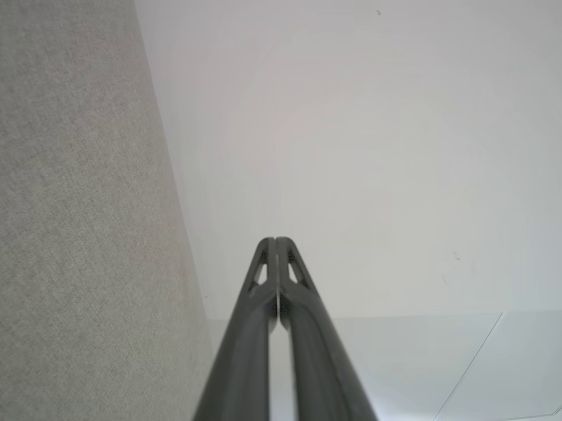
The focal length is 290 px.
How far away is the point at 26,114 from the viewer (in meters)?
0.158

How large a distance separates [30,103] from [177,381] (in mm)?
362

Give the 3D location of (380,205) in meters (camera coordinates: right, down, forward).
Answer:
(0.205, -0.011, 0.597)

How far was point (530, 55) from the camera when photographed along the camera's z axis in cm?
42.5

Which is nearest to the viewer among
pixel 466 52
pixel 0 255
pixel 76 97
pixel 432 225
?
pixel 0 255

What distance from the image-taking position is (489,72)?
0.441 meters

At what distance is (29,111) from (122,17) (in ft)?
0.544

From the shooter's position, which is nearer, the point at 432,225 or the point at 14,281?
the point at 14,281

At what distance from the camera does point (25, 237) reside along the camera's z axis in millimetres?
159

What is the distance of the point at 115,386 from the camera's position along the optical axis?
242mm

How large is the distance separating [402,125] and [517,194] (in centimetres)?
27.6

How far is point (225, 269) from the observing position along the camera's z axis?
0.756 meters

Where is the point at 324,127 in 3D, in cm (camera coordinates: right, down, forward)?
(7.8, -15.2, 52.3)

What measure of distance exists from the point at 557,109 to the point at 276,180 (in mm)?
501

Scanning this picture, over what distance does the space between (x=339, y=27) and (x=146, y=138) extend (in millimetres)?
345

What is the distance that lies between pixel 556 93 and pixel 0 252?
2.319 ft

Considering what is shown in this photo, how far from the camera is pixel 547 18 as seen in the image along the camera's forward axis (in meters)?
0.402

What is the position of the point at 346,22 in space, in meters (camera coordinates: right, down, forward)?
(0.102, -0.295, 0.437)

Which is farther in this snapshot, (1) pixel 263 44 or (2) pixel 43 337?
(1) pixel 263 44

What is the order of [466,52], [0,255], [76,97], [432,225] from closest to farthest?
[0,255] → [76,97] → [466,52] → [432,225]

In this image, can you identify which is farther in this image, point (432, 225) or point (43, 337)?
point (432, 225)

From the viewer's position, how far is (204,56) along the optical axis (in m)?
0.476

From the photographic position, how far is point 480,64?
0.437 meters
